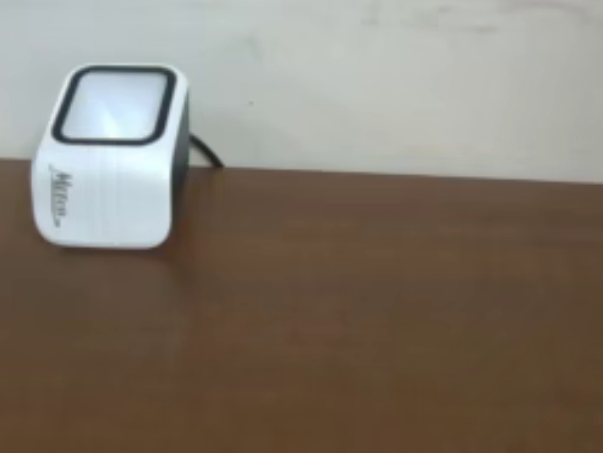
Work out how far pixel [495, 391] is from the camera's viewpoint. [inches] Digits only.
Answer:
15.2
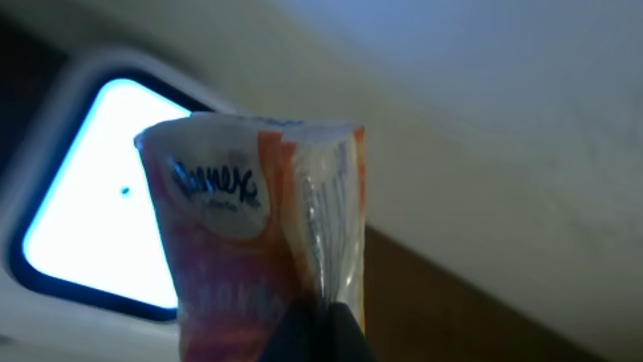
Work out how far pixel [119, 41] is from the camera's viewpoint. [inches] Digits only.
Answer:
9.2
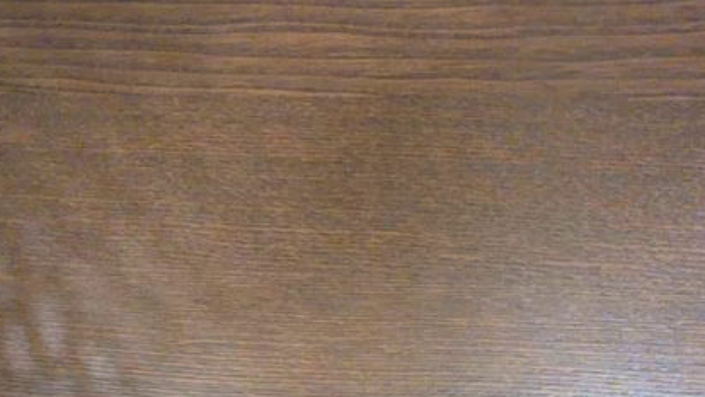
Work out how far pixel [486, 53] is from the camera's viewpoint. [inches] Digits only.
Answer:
8.2
